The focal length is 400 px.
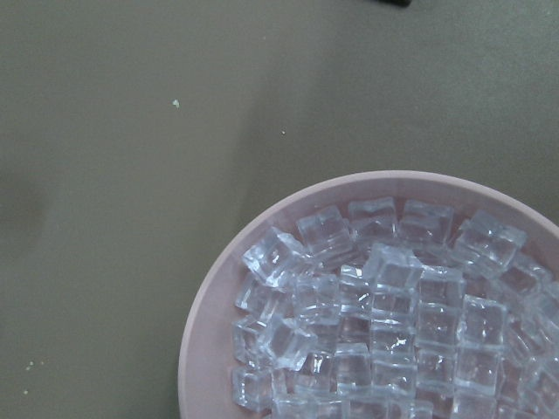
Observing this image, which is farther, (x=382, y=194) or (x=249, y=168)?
(x=249, y=168)

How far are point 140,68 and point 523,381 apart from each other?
316 millimetres

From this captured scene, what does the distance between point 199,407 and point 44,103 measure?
0.865 feet

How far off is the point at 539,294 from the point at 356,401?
11.1 centimetres

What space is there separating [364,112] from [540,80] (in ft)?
0.36

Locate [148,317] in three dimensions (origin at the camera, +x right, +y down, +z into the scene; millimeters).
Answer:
(-99, 82, 305)

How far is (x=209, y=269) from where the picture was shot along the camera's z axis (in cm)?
29.6

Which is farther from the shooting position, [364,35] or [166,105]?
[166,105]

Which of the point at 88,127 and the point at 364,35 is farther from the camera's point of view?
the point at 88,127

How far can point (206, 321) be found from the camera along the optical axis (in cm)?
20.6

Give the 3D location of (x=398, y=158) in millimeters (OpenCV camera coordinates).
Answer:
(79, -33, 269)

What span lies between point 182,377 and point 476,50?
0.26m

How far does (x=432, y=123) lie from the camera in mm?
265

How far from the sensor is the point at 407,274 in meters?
0.22

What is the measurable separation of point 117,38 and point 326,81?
164mm

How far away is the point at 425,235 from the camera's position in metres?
0.21

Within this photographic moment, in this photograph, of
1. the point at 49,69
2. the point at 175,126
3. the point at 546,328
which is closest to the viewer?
the point at 546,328

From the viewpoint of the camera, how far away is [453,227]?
0.671 feet

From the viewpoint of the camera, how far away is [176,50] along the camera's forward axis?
0.30 m

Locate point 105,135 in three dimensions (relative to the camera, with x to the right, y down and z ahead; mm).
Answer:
(-135, -56, 311)

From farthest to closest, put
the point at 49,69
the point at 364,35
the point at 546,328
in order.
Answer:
the point at 49,69, the point at 364,35, the point at 546,328

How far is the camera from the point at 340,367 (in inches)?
9.10

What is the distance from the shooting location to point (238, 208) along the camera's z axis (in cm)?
29.1
